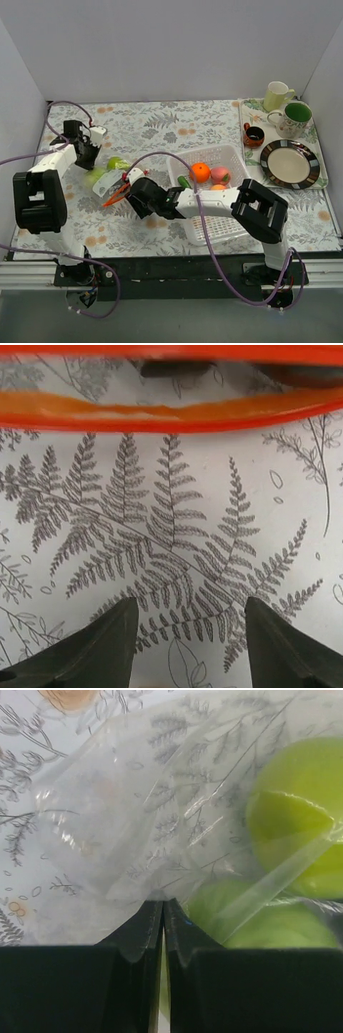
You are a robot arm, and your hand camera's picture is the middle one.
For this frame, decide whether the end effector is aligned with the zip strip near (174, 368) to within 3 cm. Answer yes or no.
No.
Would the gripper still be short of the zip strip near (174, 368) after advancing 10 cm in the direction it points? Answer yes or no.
No.
